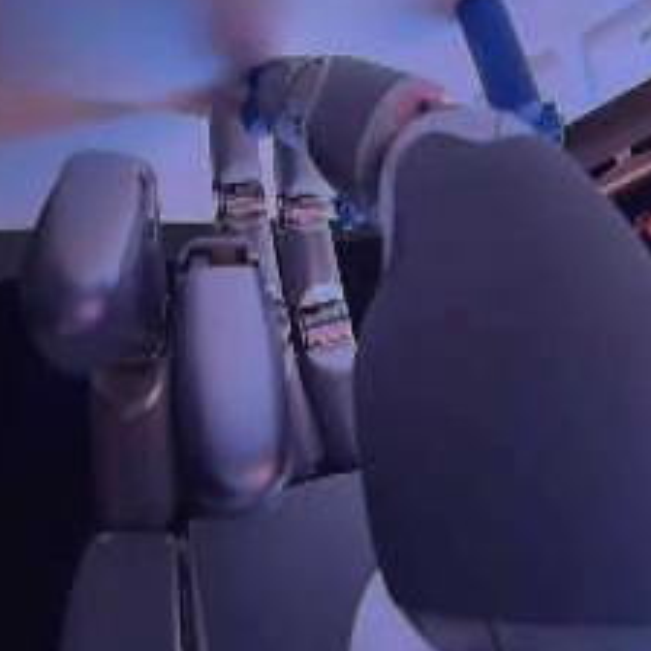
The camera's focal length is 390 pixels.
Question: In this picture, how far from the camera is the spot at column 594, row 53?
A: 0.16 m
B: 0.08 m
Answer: A

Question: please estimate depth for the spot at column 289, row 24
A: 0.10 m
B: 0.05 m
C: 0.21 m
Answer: A

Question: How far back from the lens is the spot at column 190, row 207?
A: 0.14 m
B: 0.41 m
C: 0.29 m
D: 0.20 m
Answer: D

